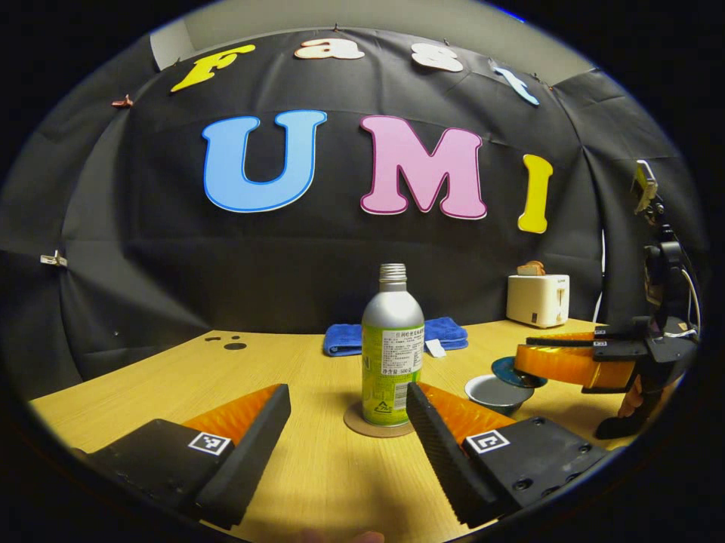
Of the point at column 279, row 232 and the point at column 423, row 420, which is a longer way from the camera?
(A) the point at column 423, row 420 (B) the point at column 279, row 232

B

Distance of the point at column 279, row 425 from the lens?
(A) 2.8 in (B) 4.1 in

B

Depth to the point at column 509, row 353, please.
(A) 23.0 in (B) 14.9 in

B

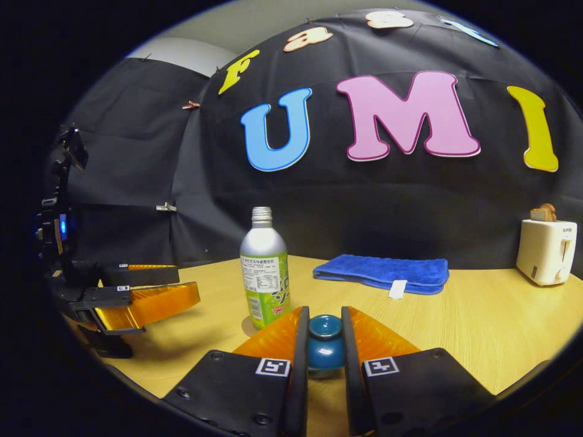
Of the point at column 336, row 278 and the point at column 221, row 176, which is a longer way from the camera?
(A) the point at column 221, row 176 (B) the point at column 336, row 278

A

Distance of the point at column 302, row 358 from the lens?
(A) 1.6 in (B) 2.8 in (C) 4.8 in

B

Depth to the point at column 440, row 125, please.
(A) 7.9 in (B) 4.9 in (C) 12.7 in (D) 20.5 in

C

